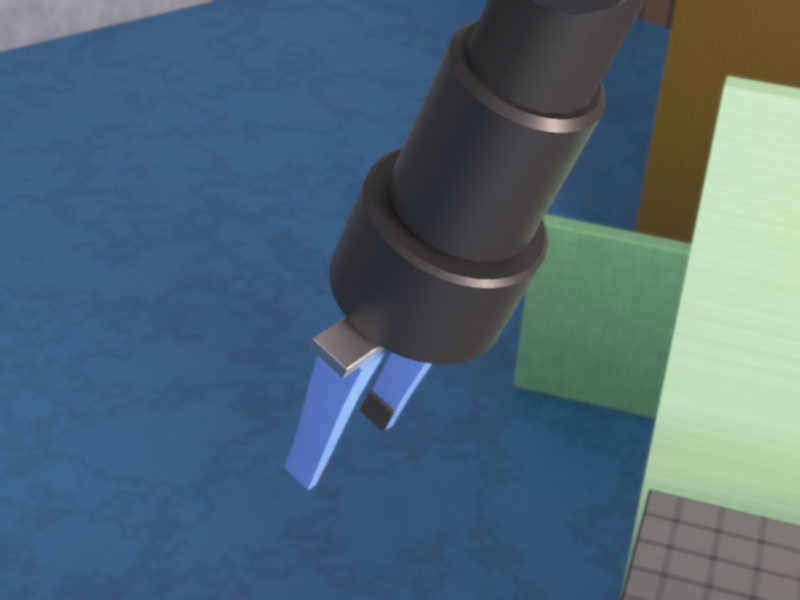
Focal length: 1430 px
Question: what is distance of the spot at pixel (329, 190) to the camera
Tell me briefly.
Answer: Around 279 centimetres.

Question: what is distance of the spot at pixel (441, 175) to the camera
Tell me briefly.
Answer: Around 49 centimetres.

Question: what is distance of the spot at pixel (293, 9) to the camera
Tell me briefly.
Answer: Around 362 centimetres.

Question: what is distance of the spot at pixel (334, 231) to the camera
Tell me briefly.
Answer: Around 265 centimetres.

